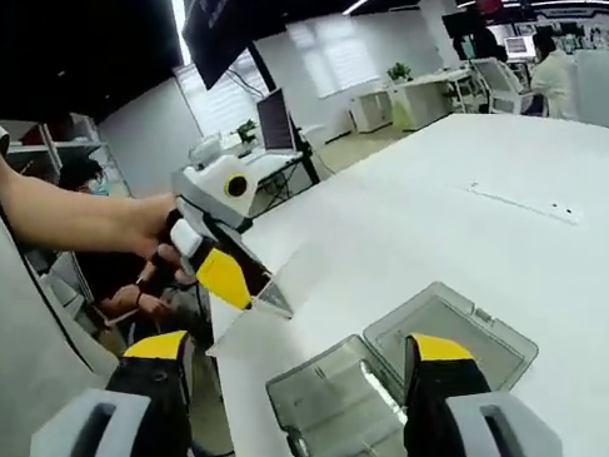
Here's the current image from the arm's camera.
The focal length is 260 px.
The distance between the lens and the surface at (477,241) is thirty-six centimetres.
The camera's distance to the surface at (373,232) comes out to fifty-one centimetres.
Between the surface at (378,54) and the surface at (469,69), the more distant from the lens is the surface at (378,54).
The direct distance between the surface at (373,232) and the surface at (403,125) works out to three hundred ninety centimetres.
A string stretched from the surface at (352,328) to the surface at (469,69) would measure four hundred forty-one centimetres.
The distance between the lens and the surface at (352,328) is thirty-three centimetres.
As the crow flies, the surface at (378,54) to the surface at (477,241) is five hundred twenty-eight centimetres.
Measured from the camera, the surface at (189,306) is ninety-two centimetres away.
